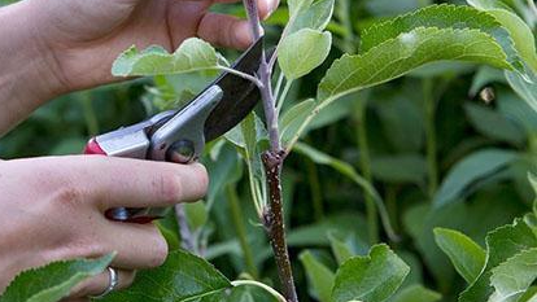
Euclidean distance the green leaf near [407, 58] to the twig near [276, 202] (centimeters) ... 9.6
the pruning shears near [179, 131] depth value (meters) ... 0.770
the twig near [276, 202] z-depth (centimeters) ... 76.3
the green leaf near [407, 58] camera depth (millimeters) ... 749
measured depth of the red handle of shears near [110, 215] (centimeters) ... 76.2
